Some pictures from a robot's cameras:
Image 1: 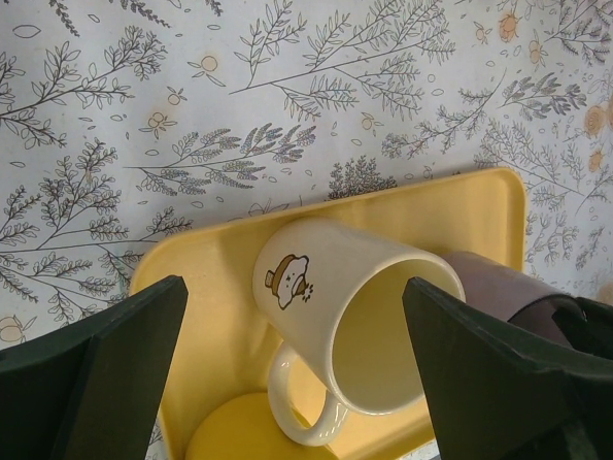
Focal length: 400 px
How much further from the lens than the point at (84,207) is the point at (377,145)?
7 centimetres
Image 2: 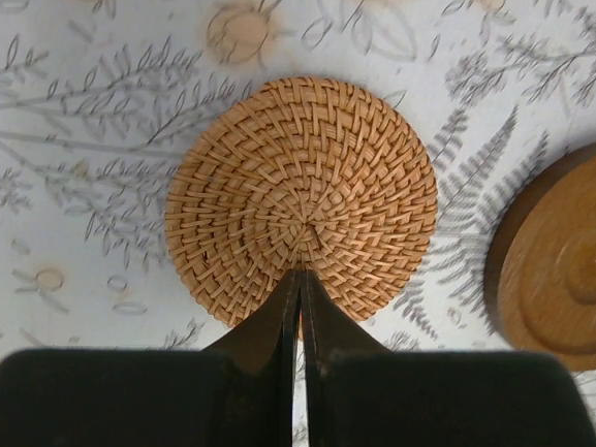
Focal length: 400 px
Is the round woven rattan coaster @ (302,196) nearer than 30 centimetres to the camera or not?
yes
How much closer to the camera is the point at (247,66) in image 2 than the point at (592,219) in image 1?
27 centimetres
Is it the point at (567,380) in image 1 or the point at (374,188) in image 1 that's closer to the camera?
the point at (567,380) in image 1
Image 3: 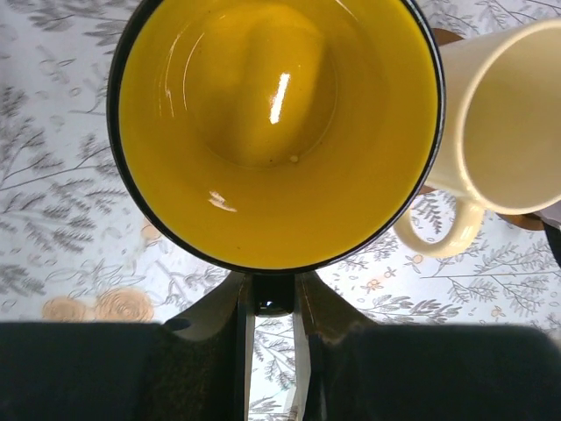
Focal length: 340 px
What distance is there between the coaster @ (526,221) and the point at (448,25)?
16 centimetres
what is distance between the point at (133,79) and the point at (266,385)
27 centimetres
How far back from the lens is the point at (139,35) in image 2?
12 centimetres
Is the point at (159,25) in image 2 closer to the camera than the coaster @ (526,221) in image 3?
yes
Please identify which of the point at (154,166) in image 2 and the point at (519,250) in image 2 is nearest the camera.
the point at (154,166) in image 2
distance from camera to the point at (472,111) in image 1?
30 centimetres
